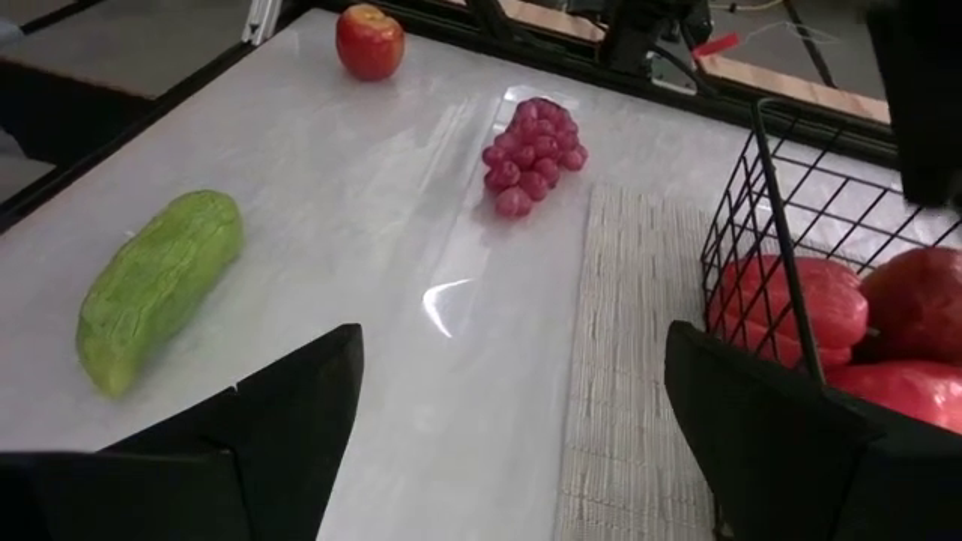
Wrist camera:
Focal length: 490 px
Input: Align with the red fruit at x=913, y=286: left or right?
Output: right
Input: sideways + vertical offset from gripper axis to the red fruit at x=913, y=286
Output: 25.0 cm to the right and 5.5 cm down
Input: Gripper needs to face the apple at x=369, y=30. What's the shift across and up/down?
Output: 10.9 cm to the left and 10.4 cm up
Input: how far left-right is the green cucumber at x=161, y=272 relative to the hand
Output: 17.5 cm to the left
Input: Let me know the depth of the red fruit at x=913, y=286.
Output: roughly 28.9 cm
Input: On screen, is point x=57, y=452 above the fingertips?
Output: no
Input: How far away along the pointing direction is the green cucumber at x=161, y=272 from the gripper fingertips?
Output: roughly 13.8 cm
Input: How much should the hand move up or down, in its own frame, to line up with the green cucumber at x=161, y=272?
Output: 3.3 cm down
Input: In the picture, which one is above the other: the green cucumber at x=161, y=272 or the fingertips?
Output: the green cucumber at x=161, y=272
